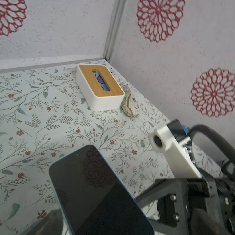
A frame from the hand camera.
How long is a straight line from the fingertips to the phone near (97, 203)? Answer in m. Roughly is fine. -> 0.09 m in a straight line.
